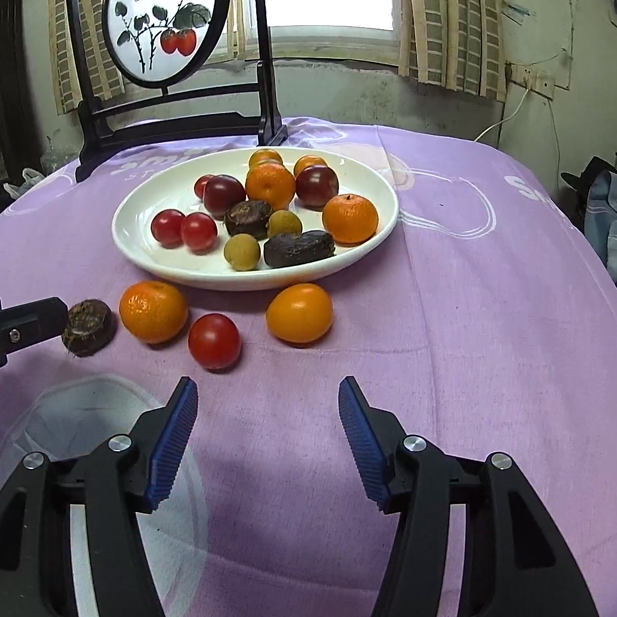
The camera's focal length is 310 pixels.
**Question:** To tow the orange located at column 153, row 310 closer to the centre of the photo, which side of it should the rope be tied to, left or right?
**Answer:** Right.

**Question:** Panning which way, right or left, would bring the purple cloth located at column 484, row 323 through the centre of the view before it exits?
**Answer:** Right.

